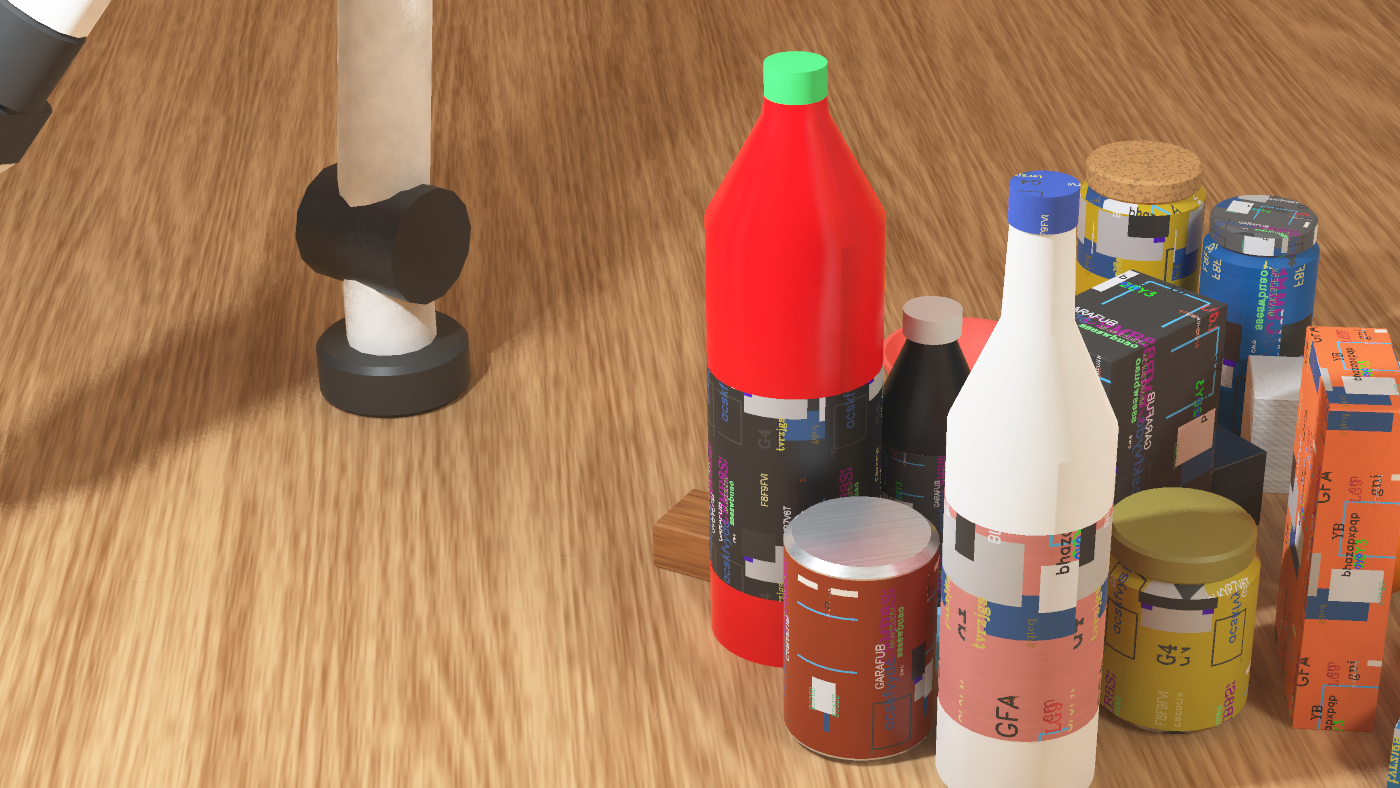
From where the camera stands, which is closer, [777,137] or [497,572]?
[777,137]

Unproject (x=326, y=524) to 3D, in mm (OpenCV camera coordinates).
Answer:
(-212, 74, 1404)

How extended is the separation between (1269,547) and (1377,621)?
0.19 m

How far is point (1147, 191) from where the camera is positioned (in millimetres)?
1445

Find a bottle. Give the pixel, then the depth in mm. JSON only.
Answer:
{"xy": [788, 345], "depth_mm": 1182}

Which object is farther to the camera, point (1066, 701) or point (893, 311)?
point (893, 311)

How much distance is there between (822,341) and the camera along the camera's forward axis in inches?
46.55

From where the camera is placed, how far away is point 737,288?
118.0cm

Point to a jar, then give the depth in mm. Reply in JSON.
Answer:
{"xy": [1179, 610], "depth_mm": 1171}

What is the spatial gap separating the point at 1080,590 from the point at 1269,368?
0.37 metres

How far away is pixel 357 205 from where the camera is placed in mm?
1476

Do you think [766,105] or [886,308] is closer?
[766,105]

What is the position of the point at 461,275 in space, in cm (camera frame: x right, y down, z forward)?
(-16.4, -8.2, 170.4)

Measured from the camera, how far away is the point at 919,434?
1246 millimetres

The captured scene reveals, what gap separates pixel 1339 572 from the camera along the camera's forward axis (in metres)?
1.17

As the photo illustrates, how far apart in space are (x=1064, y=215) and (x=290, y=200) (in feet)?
2.98

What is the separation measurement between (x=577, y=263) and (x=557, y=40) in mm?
470

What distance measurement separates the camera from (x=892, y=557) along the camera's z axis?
3.772 ft

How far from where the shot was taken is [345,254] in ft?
4.86
